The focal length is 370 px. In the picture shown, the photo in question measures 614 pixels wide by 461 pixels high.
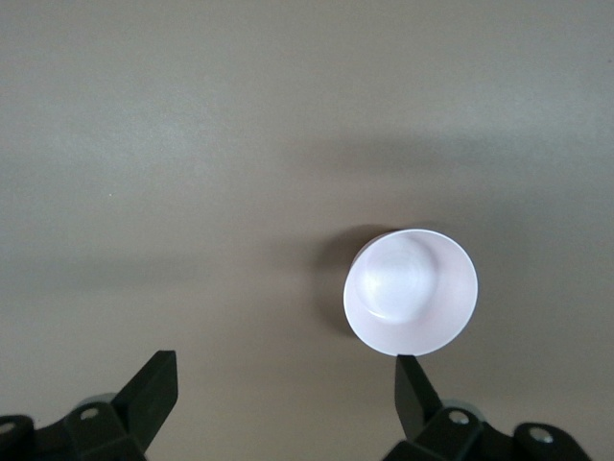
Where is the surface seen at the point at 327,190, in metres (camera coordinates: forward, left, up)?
(0.348, -0.016, 0.041)

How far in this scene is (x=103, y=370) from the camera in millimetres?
376

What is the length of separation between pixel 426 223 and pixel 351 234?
0.074 meters

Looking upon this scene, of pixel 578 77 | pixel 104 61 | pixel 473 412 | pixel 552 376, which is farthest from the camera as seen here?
pixel 552 376

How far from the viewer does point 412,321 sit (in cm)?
37.7

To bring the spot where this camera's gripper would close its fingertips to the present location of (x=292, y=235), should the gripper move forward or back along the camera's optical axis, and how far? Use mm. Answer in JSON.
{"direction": "forward", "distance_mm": 192}

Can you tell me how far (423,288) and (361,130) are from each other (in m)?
0.168

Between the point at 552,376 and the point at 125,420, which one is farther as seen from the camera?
the point at 552,376

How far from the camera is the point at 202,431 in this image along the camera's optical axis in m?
0.397

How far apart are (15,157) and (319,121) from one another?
0.272 meters

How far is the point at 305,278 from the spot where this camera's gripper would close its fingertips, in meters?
0.203

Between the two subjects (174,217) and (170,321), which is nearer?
(174,217)

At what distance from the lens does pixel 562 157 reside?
0.351 metres

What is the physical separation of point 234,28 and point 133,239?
20.9cm

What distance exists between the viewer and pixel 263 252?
35.8 centimetres

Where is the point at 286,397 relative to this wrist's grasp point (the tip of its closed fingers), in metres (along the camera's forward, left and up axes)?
(0.229, 0.015, -0.110)

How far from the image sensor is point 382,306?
376 mm

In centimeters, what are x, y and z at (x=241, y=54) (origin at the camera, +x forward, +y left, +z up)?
(31.8, 5.9, 15.5)

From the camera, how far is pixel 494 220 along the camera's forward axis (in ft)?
1.192

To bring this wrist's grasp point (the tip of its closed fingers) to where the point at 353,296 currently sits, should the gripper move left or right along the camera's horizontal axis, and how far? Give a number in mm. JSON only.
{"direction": "right", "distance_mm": 53}

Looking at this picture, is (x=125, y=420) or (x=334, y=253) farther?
(x=334, y=253)

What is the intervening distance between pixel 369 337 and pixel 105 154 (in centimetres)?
29.2

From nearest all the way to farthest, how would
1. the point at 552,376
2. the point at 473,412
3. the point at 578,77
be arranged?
the point at 473,412
the point at 578,77
the point at 552,376

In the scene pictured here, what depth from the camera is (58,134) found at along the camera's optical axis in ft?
1.063

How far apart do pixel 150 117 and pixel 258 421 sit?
32.3 cm

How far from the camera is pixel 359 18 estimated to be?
316 mm

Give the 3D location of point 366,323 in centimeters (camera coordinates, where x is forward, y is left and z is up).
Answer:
(36.0, -5.5, -8.6)
